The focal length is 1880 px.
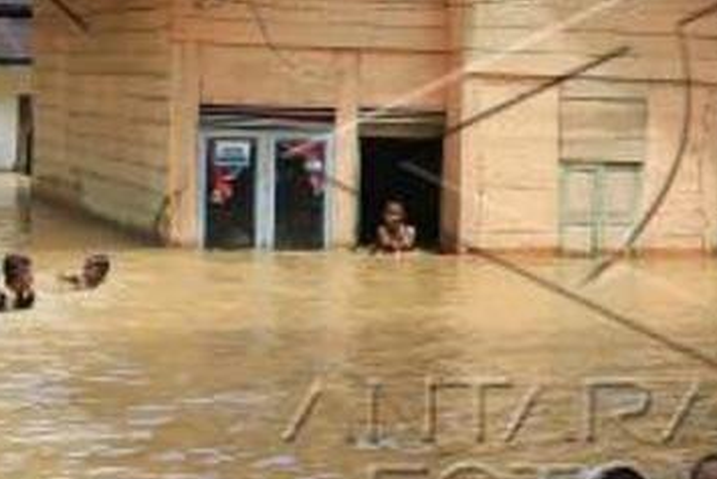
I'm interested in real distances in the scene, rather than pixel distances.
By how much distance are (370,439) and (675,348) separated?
4763 mm

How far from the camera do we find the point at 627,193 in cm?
2233

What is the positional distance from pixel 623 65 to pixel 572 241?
2.17 meters

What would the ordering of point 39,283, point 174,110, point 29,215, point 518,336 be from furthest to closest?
point 29,215 → point 174,110 → point 39,283 → point 518,336

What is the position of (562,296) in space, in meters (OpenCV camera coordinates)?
(1.98, 0.55, 18.21)

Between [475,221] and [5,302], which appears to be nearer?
[5,302]

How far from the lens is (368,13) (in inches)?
844

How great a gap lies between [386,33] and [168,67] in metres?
2.50

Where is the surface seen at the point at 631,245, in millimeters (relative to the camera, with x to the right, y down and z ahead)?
(3264, 73, 22361)

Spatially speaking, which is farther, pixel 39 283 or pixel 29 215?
pixel 29 215

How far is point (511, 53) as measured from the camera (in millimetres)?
21680

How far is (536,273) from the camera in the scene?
67.4ft

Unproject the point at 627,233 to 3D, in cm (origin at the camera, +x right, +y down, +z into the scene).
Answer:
(322, -7, 2238)

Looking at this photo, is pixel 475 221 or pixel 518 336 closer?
pixel 518 336

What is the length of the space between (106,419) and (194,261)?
29.9ft

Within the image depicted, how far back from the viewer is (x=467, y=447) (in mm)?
10132

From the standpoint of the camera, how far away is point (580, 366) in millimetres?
13198

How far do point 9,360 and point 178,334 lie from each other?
181cm

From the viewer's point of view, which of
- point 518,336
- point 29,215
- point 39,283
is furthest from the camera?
point 29,215

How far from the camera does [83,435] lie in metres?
10.3

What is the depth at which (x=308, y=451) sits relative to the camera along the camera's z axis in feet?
32.6

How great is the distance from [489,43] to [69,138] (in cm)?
803

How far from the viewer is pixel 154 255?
20.4m
